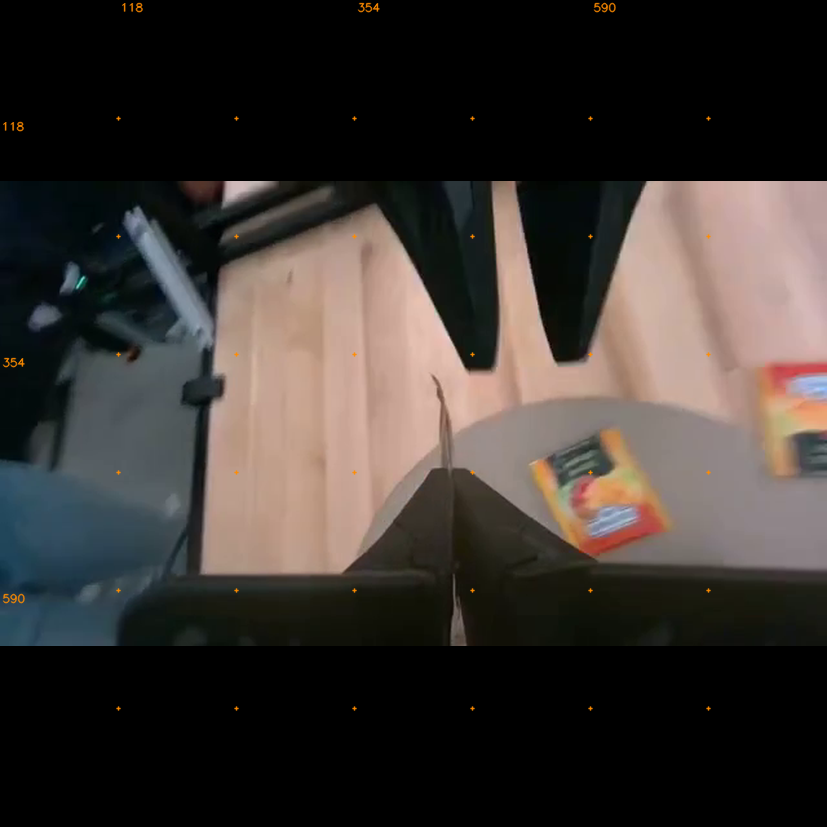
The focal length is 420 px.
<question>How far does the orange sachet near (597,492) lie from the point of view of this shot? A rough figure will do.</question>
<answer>30cm</answer>
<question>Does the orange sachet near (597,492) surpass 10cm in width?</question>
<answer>No</answer>
